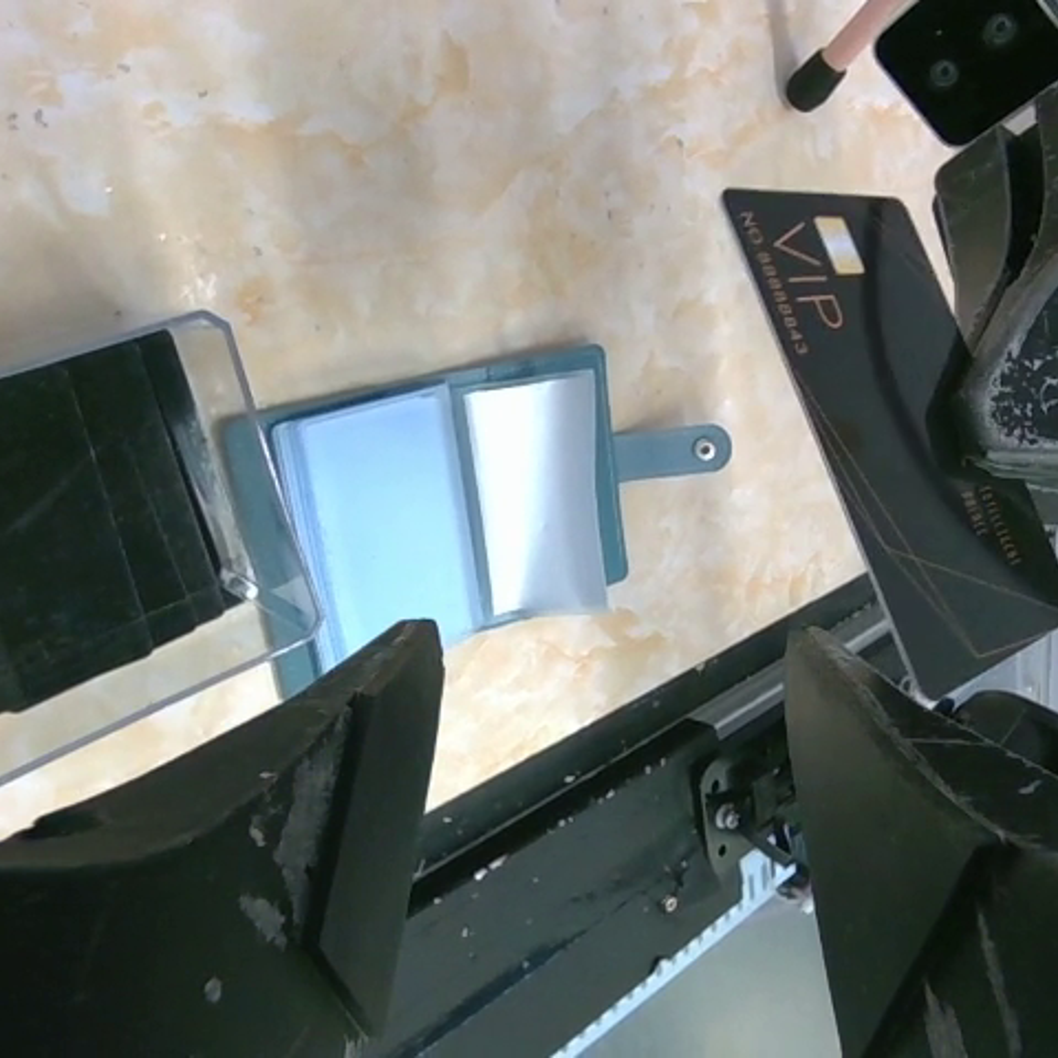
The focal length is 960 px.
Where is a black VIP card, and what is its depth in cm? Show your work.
Pixel: (944, 519)
Opposite edges: (803, 195), (1003, 661)
Span in pixels = √((1003 − 803)² + (661 − 195)²) = 507 px
Actual span ≈ 8.5 cm
Distance from the camera = focal length × actual span ÷ span in pixels = 960 × 8.5 ÷ 507 = 16.1 cm
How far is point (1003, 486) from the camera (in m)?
0.169
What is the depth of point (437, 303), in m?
0.351
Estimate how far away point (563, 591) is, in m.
0.380
